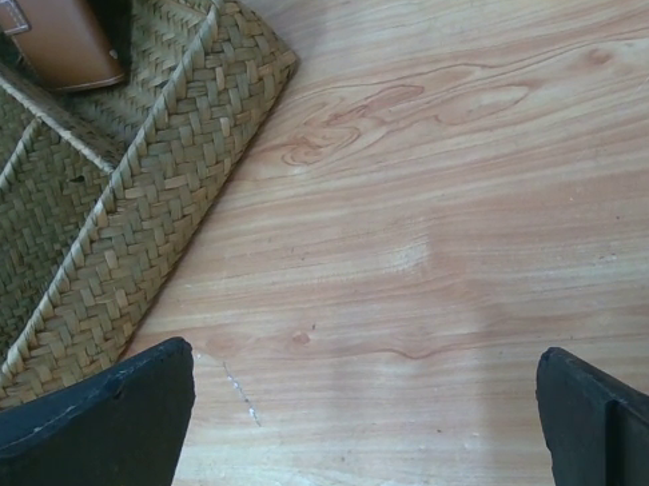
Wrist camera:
If you stood opposite the camera facing the lens, which side is the brown wallet on, right or left? Answer: right
If the gripper must move toward the brown wallet, should it shift right or left in the camera image? Answer: left
With 12 o'clock as straight ahead, which is closer to the direction of the woven basket at (20, 199) for a viewer at the camera looking where it looks: 9 o'clock or 3 o'clock? Answer: 9 o'clock
